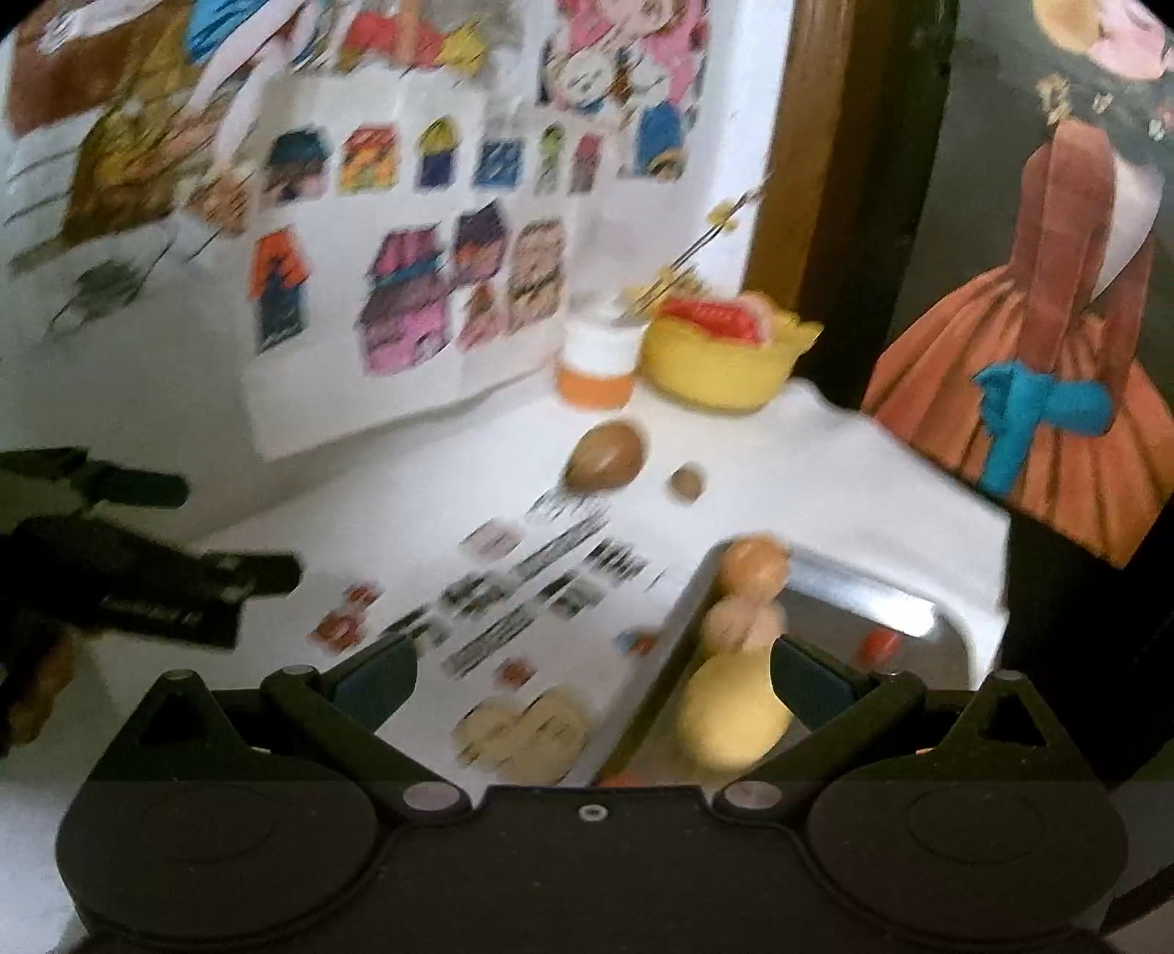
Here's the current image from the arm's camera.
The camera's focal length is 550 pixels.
**Is the yellow fruit seen at column 734, row 723 farther from or closer to the camera than the brown fruit seen at column 610, row 454? State which.
A) closer
B) farther**
A)

**in the photo, does the yellow fruit seen at column 734, row 723 have to go down or up to get to the brown fruit seen at column 610, row 454?
A) up
B) down**
A)

**With an aperture of 35 millimeters, is the gripper wide enough for the brown fruit seen at column 610, row 454?
A) Yes
B) No**
B)

